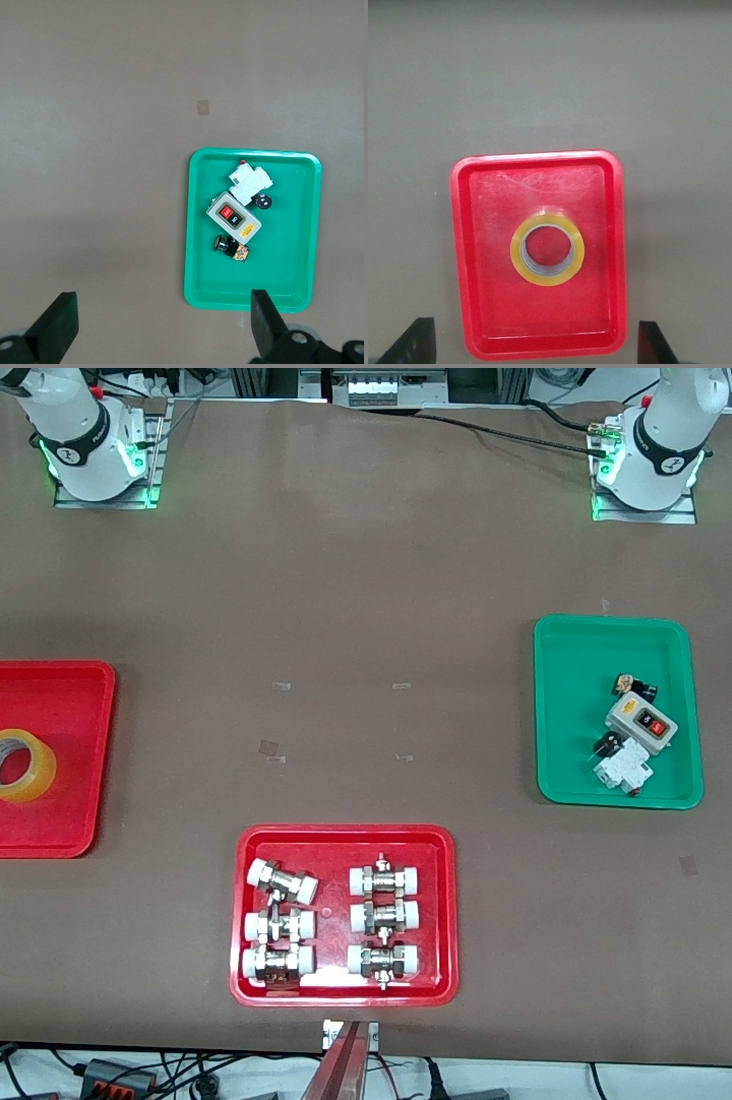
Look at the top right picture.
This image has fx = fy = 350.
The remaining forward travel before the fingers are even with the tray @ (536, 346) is 38.4 centimeters.
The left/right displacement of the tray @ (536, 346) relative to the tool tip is 2.9 centimeters to the left.
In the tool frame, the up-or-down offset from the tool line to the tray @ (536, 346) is 22.4 centimeters down.
